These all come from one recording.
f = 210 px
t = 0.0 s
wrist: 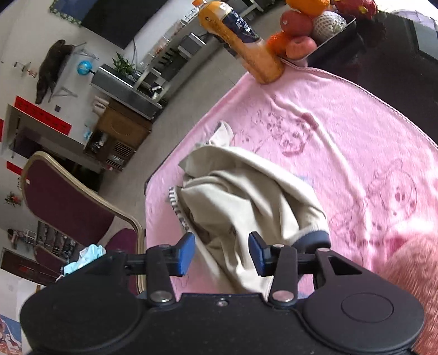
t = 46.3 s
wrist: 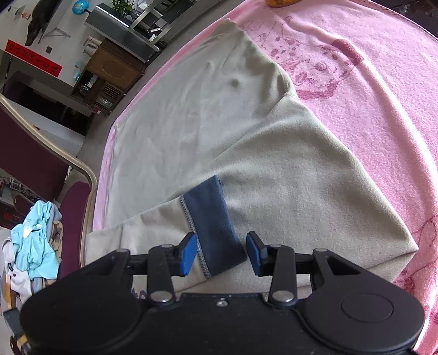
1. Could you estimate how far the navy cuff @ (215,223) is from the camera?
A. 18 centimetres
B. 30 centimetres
A
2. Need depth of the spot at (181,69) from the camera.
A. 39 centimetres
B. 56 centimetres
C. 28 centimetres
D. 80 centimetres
A
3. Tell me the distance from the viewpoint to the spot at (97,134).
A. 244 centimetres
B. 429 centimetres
A
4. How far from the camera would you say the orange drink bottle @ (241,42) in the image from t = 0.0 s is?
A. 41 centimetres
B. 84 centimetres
A
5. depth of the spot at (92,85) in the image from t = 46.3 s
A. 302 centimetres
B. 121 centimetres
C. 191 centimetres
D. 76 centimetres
C
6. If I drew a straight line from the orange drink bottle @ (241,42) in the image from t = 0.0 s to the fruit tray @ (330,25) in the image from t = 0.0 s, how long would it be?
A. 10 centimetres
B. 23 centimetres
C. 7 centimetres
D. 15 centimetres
B
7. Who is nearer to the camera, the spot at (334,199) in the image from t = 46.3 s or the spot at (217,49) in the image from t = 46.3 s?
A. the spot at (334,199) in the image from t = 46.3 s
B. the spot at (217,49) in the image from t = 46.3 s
A
